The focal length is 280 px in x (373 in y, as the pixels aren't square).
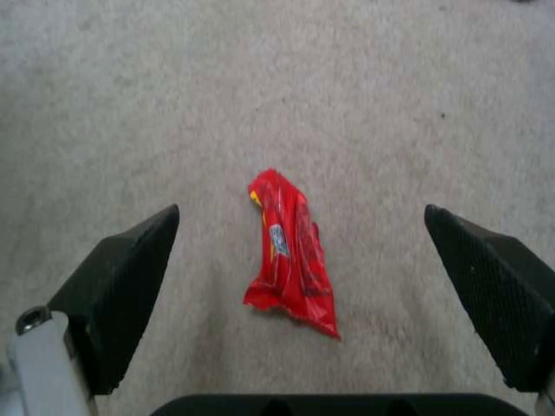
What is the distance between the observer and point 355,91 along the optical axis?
220mm

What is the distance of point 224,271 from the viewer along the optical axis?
165 mm

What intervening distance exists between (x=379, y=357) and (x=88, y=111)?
221mm

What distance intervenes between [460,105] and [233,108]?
18.6 centimetres

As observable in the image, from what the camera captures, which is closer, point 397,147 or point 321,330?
point 321,330

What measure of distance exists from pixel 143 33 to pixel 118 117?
61mm

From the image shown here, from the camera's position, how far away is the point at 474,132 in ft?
0.726

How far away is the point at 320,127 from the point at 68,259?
171 mm

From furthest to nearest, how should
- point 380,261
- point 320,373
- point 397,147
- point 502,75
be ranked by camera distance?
1. point 502,75
2. point 397,147
3. point 380,261
4. point 320,373

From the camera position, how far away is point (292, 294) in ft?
0.514

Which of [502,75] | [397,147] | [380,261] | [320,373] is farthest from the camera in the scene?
[502,75]

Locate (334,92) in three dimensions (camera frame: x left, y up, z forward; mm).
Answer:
(-44, 68, 218)

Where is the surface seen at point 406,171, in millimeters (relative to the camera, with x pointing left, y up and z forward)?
(-93, 20, 202)

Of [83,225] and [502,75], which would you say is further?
[502,75]

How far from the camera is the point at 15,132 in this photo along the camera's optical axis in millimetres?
177

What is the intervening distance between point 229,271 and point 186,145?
72 millimetres

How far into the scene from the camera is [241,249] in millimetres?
170

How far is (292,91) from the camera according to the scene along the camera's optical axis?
21.3 centimetres

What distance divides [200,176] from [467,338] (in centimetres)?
18.3

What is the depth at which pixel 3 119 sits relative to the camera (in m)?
0.179

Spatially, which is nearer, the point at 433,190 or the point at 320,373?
the point at 320,373

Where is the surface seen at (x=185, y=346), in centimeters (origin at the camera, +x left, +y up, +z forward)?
(5.0, -5.6, 15.0)

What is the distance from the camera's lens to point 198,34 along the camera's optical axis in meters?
0.220
